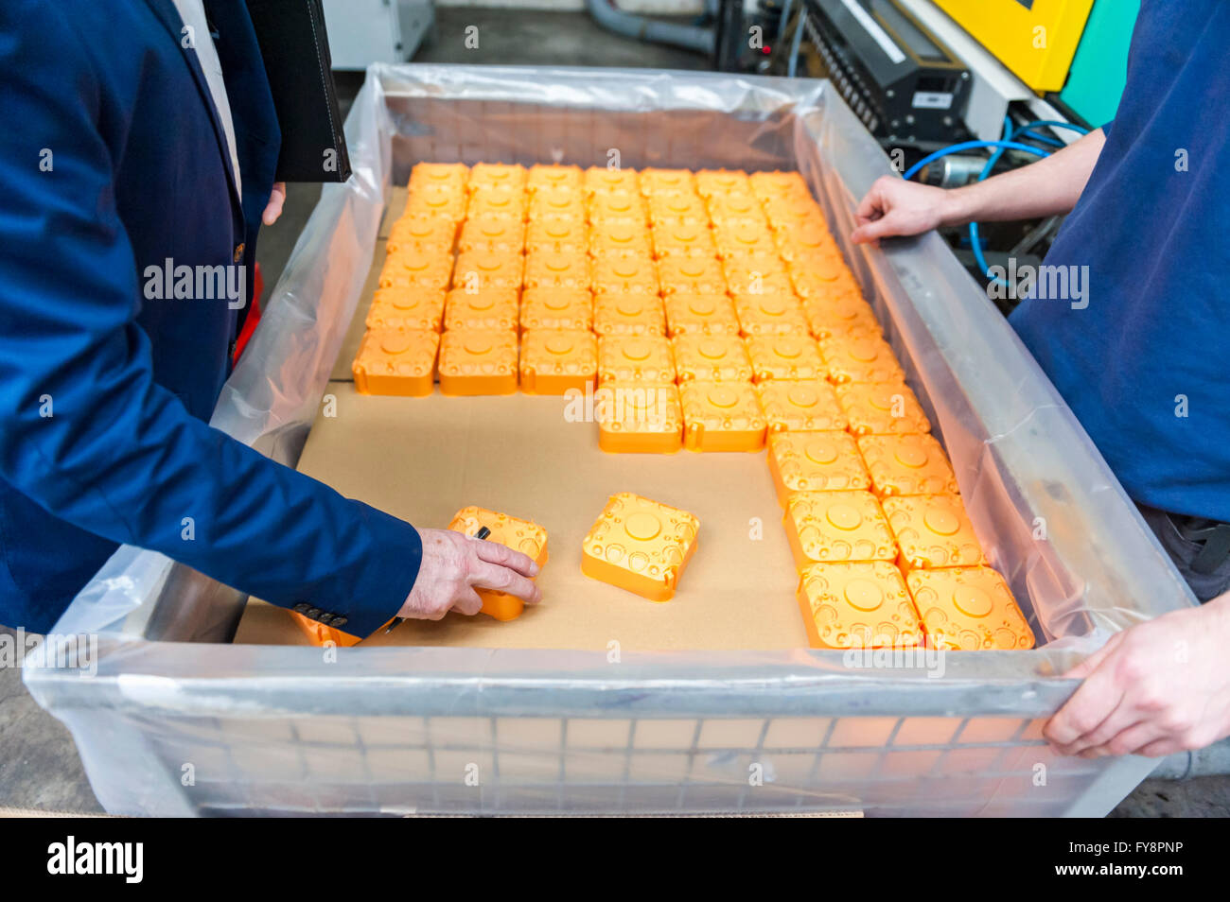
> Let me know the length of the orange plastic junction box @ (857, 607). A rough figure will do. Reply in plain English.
Lengthwise, the orange plastic junction box @ (857, 607) comes in at around 100 mm.
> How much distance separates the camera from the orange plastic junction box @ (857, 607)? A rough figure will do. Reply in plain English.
The estimated depth of the orange plastic junction box @ (857, 607) from the camera is 784 mm.
